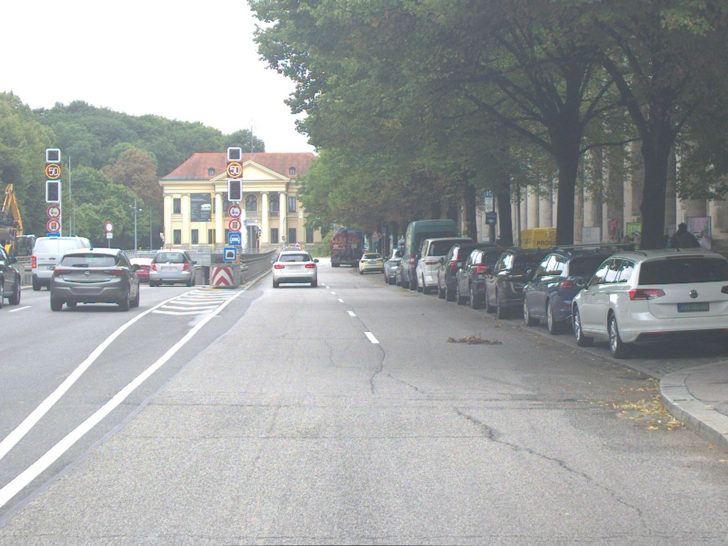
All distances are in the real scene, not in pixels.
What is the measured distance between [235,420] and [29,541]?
18.1ft

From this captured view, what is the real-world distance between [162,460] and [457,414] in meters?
4.00

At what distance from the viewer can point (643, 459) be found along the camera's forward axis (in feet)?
36.7

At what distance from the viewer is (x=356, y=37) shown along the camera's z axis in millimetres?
21709

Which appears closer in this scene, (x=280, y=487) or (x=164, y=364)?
(x=280, y=487)

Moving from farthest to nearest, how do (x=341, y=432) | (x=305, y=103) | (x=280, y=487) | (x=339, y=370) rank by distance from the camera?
(x=305, y=103), (x=339, y=370), (x=341, y=432), (x=280, y=487)

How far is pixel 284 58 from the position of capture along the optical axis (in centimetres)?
4009

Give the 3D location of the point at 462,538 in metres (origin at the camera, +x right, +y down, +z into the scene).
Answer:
(0.51, 1.37, 8.10)

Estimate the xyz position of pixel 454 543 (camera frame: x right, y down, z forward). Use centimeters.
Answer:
(46, 138, 800)

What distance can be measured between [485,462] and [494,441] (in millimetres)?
1317

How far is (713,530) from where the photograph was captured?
27.4 feet

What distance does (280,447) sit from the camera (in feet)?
38.1

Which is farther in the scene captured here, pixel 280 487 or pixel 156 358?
pixel 156 358

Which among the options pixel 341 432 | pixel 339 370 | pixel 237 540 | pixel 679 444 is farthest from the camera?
pixel 339 370

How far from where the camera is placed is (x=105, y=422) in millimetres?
13056

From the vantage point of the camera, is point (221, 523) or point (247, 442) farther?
point (247, 442)

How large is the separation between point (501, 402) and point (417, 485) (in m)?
5.47

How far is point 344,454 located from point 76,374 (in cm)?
706

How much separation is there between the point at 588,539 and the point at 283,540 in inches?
62.2

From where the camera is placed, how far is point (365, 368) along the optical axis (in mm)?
19442

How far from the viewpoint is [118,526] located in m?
8.34

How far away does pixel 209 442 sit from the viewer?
38.9ft

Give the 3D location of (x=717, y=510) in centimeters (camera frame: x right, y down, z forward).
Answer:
(203, 135, 898)
